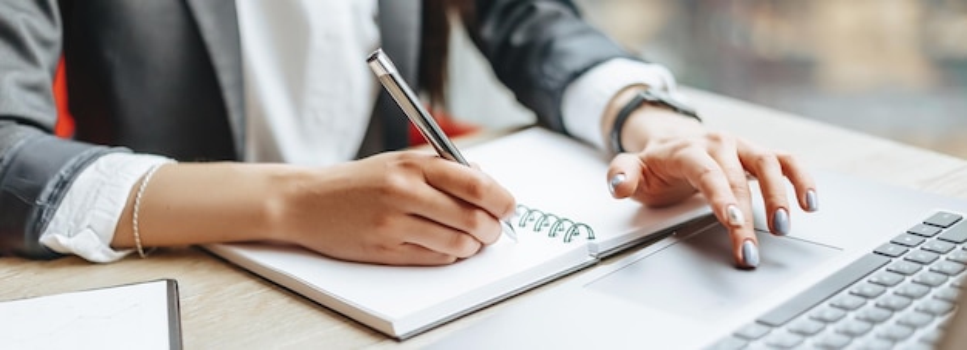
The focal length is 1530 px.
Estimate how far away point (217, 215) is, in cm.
84.9
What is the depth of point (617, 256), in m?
0.835
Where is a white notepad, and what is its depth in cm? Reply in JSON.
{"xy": [502, 262], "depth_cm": 80.9}
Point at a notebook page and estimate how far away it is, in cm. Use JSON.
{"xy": [408, 284], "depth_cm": 78.9}
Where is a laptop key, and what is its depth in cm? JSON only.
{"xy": [824, 290], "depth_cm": 75.8}
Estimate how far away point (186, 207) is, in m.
0.853
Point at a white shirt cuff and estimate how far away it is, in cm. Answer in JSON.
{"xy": [96, 207], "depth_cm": 86.0}
